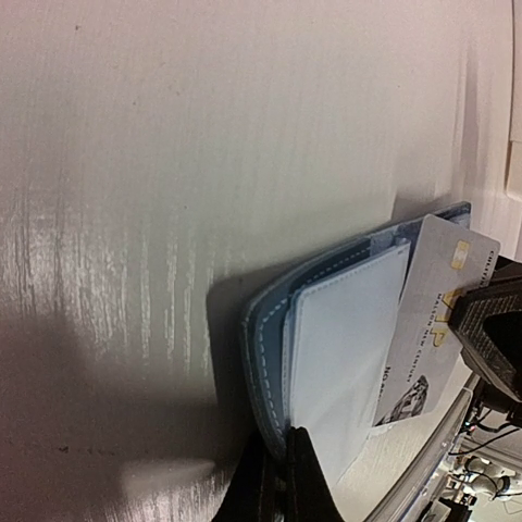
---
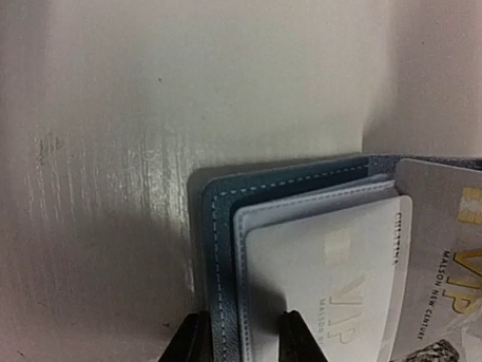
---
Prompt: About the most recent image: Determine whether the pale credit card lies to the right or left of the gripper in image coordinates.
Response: right

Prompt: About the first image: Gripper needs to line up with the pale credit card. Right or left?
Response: right

